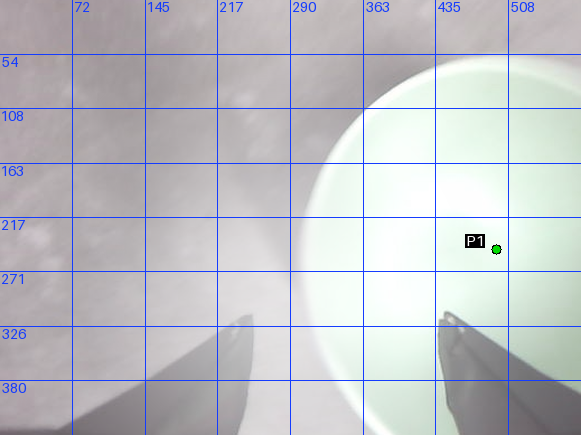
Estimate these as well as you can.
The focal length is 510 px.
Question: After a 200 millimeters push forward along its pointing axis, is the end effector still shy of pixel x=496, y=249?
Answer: No.

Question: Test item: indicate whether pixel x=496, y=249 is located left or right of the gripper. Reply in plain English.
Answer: Right.

